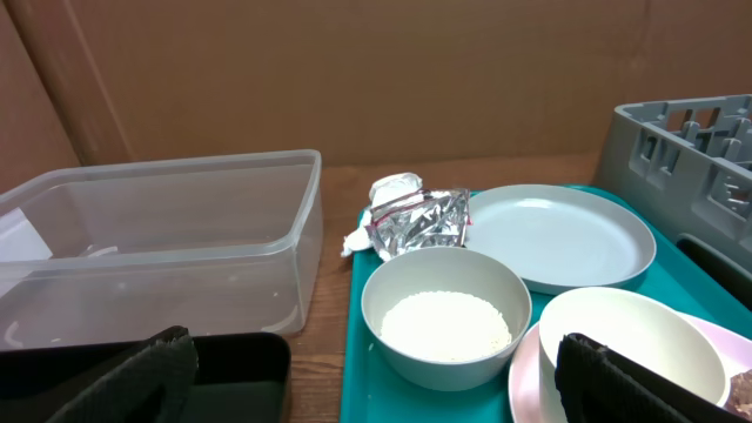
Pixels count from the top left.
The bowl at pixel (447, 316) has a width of 11.6 centimetres.
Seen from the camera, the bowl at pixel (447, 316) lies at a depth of 30.5 centimetres.
